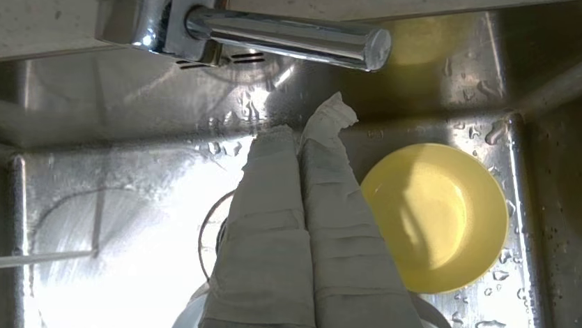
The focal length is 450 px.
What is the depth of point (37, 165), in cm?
43.5
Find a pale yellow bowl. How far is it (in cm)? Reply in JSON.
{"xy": [433, 196], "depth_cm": 40.0}
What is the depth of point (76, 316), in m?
0.424
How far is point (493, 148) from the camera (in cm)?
39.6
